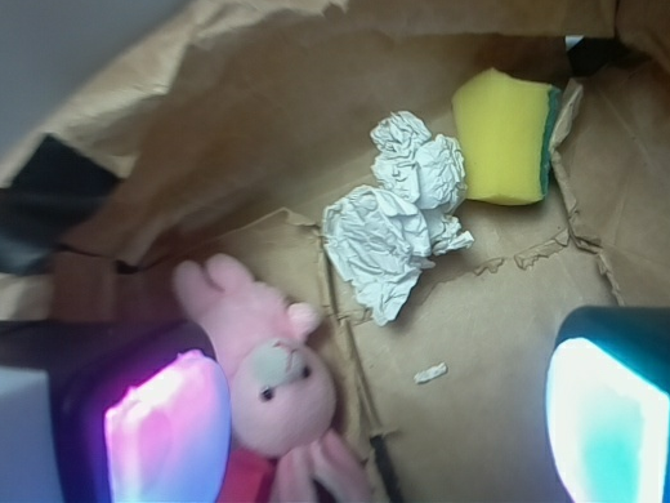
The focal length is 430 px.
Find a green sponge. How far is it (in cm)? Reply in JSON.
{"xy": [501, 137], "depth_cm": 16.8}
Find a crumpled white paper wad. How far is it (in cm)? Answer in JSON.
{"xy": [398, 210], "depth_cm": 14.1}
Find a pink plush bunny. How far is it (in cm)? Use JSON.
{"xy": [278, 382], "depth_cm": 14.0}
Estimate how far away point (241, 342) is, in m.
0.153
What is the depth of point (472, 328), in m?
0.171
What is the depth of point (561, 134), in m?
0.169
